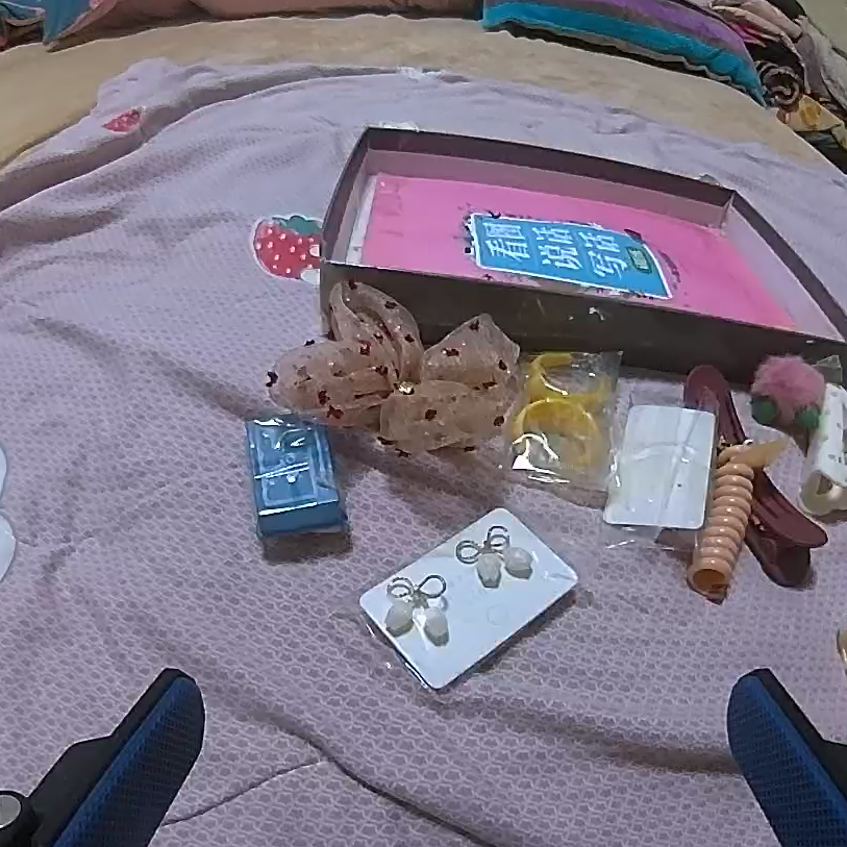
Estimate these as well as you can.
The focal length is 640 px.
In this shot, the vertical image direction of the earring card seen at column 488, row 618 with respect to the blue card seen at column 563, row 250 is down.
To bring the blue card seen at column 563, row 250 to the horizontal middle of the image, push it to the left.
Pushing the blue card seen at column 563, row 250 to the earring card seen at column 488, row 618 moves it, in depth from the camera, closer
